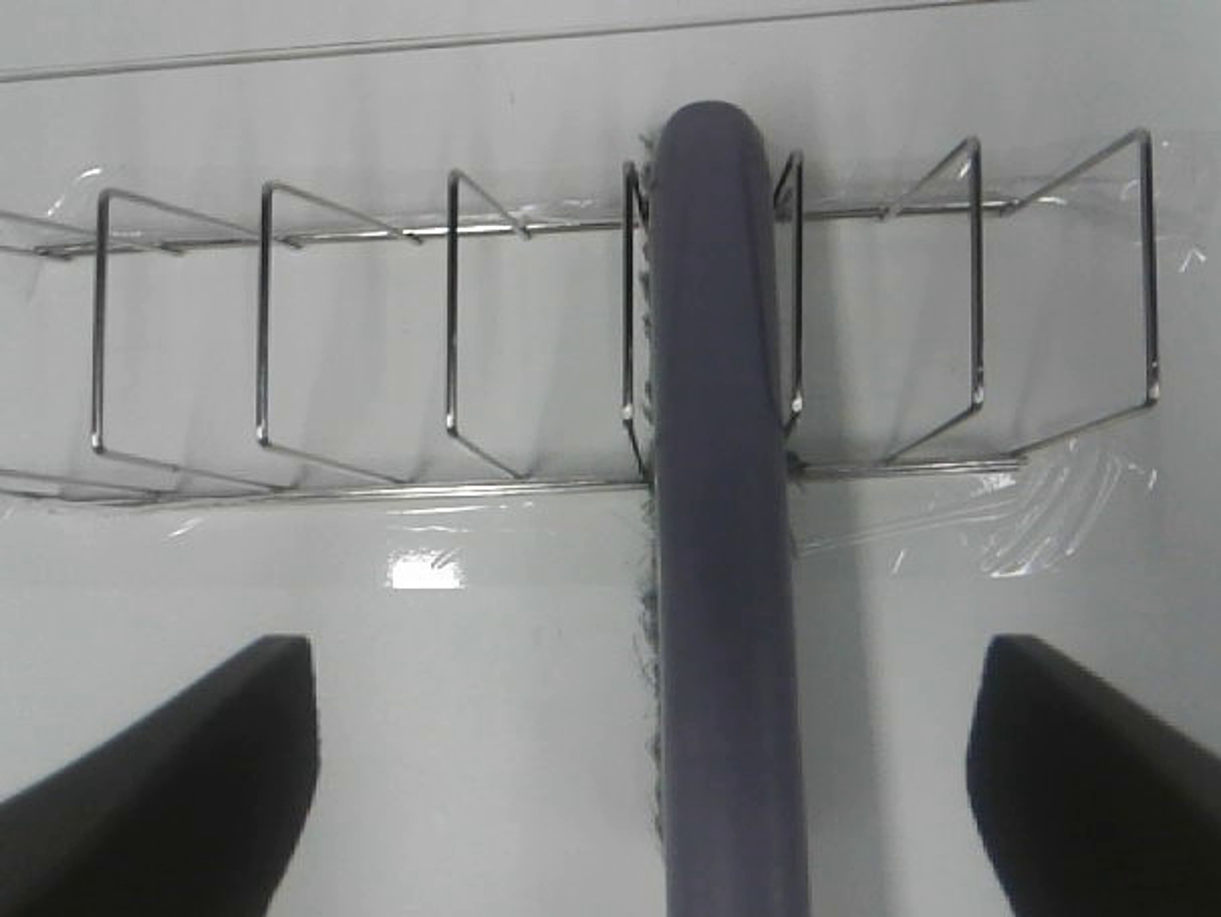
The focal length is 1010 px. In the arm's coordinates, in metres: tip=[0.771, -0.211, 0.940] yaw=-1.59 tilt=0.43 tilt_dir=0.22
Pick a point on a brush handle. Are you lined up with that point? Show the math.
Brush handle: pixel (730, 607)
Spot straight below the gripper: (683, 611)
Gap right in the picture ≈ 0.010 m
Gap up in the picture ≈ 0.001 m
Picture right, in the arm's axes = (cos(yaw), sin(yaw)) = (cos(-1.59), sin(-1.59)) = (-0.019, -1.000)
Picture up, in the arm's axes = (-sin(yaw), cos(yaw)) = (1.000, -0.019)
Move = gap right × picture right + gap up × picture up = 0.010 × (-0.019, -1.000) + 0.001 × (1.000, -0.019) = (0.001, -0.010) m
New position = tip + move = (0.771, -0.211) + (0.001, -0.010) = (0.772, -0.221) m
Distance to move = √(0.001² + (-0.010)²) = 0.010 m
Lined up (within 0.02 m)? 0.010 < 0.02, so yes
